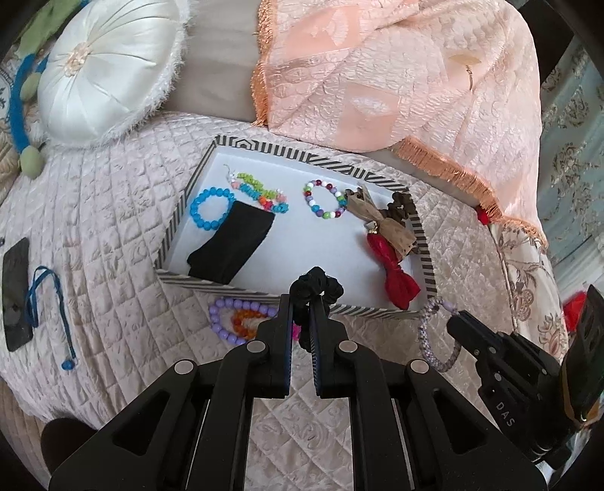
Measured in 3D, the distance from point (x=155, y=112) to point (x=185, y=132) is 14 cm.
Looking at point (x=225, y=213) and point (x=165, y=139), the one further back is point (x=165, y=139).
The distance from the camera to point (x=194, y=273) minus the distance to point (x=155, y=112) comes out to -17 cm.
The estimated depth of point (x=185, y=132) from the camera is 36 cm.
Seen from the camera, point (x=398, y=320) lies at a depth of 27 cm.
